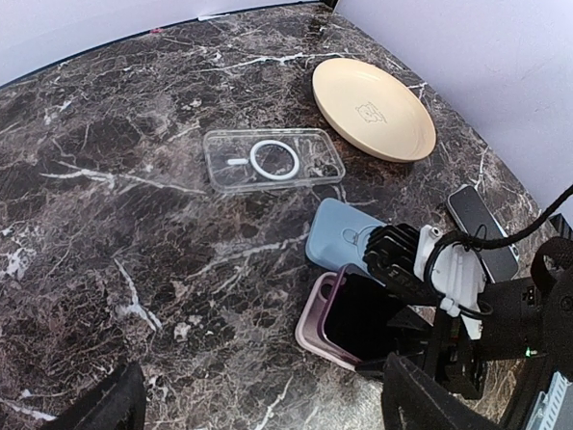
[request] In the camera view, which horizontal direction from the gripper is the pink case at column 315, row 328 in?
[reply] right
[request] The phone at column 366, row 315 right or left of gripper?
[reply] right
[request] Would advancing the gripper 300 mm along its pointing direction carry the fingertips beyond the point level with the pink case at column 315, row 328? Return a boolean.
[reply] true
